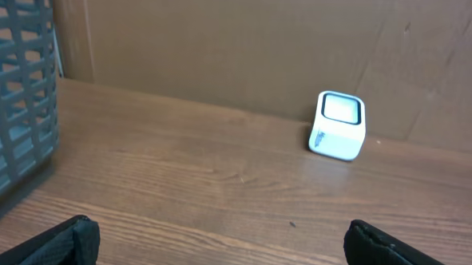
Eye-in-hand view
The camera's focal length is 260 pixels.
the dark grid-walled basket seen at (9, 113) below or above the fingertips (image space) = above
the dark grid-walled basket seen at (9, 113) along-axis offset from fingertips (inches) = 6.6
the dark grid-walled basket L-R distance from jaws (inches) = 8.2 left
